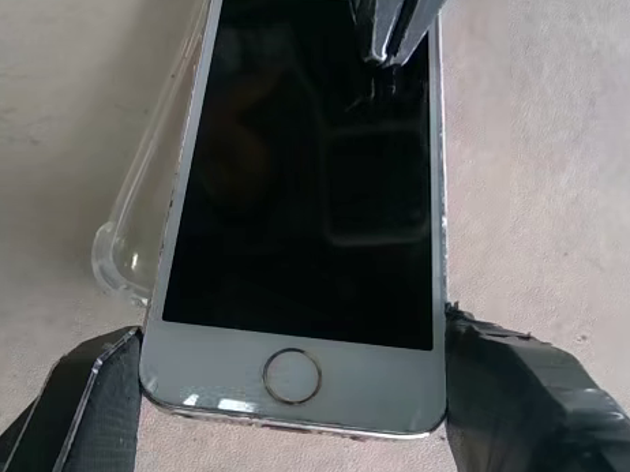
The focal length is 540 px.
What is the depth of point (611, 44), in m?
0.155
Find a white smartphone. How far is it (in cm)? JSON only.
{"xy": [297, 304], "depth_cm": 9.8}
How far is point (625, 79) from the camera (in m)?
0.153
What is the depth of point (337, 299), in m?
0.098
